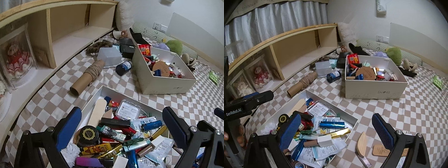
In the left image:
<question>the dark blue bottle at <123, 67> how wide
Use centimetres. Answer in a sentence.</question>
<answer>The breadth of the dark blue bottle at <123, 67> is about 5.0 centimetres.</answer>
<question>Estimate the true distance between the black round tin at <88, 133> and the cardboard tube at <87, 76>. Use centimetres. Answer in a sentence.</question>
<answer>In the real scene, the black round tin at <88, 133> and the cardboard tube at <87, 76> are separated by 20.6 centimetres, point to point.</answer>
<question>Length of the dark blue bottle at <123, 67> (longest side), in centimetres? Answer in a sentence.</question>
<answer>In real life, the dark blue bottle at <123, 67> is about 8.5 centimetres long.</answer>
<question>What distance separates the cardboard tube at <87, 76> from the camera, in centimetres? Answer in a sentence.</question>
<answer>From where the picture was taken, the cardboard tube at <87, 76> is about 35.6 centimetres away.</answer>
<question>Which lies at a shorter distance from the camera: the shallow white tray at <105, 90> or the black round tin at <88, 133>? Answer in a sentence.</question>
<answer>The shallow white tray at <105, 90> and the black round tin at <88, 133> differ in depth, and the closer of them is the black round tin.</answer>
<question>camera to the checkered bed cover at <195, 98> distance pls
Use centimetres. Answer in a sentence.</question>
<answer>Along the camera's viewing axis, the checkered bed cover at <195, 98> is 48.4 centimetres out.</answer>
